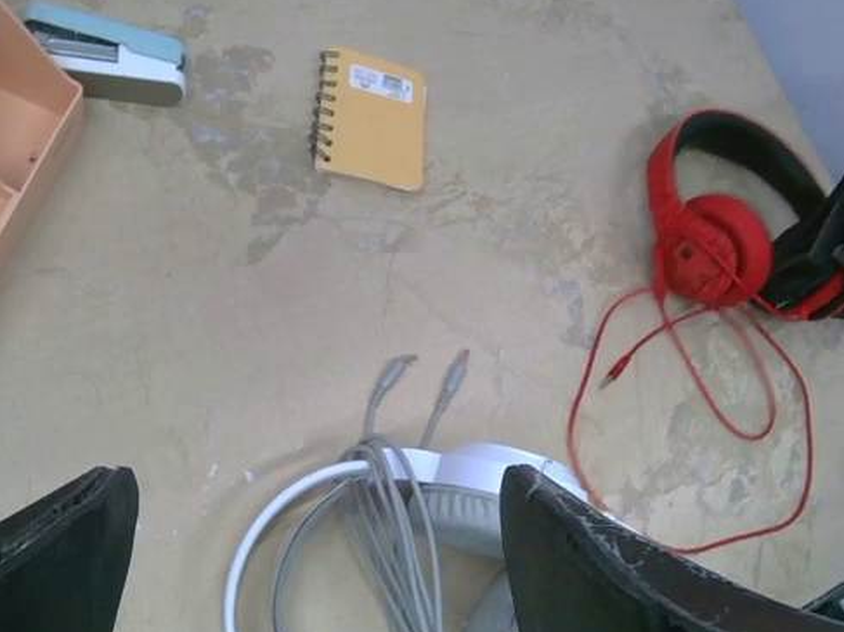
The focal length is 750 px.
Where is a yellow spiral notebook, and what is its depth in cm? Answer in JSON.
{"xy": [368, 141], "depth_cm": 54.1}
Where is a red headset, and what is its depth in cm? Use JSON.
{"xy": [714, 238], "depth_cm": 56.4}
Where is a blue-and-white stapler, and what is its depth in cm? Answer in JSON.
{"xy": [122, 59], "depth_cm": 48.0}
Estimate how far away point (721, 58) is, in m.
0.711
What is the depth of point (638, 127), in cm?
64.6
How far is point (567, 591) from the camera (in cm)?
10.1
